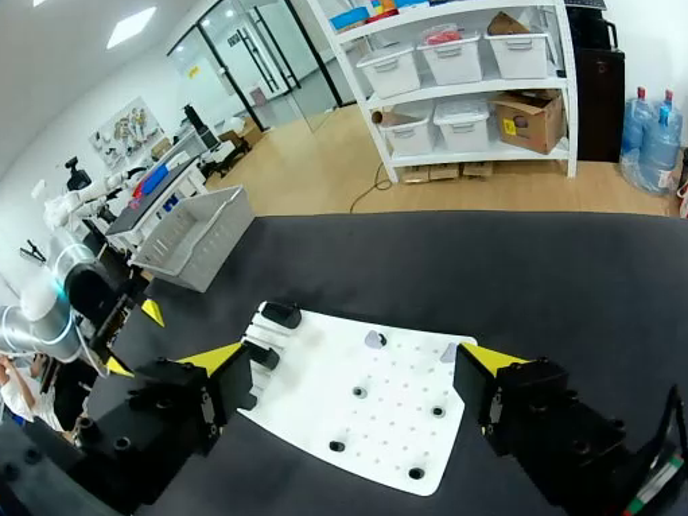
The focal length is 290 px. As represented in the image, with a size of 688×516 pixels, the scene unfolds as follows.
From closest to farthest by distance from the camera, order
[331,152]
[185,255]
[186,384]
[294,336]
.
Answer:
[186,384] < [294,336] < [185,255] < [331,152]

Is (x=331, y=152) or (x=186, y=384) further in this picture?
(x=331, y=152)

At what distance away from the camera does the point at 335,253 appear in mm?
423

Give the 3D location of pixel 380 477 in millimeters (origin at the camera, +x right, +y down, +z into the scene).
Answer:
(28, 195, 196)

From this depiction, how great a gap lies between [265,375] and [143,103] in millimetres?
5107

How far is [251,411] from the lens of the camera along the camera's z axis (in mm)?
296

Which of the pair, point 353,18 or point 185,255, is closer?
point 185,255

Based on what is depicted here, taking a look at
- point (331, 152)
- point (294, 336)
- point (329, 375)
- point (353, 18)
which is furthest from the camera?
point (331, 152)

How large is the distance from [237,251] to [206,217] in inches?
10.11

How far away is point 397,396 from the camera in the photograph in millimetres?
243

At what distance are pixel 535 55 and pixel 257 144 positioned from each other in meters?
3.77

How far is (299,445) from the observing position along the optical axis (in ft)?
0.81

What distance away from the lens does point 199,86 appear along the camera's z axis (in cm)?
379.0

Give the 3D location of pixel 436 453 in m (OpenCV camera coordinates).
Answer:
(0.076, 0.168, 0.192)

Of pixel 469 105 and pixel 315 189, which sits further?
pixel 315 189

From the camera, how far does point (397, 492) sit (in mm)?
184

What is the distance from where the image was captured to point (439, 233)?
1.178 feet

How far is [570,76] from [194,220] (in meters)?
1.63

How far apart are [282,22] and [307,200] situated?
8.390 ft

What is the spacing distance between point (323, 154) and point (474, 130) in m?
1.59

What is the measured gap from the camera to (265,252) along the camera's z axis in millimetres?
508

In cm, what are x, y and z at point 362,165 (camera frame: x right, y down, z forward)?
(14.2, -72.5, 214.1)

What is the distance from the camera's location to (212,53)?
10.532ft
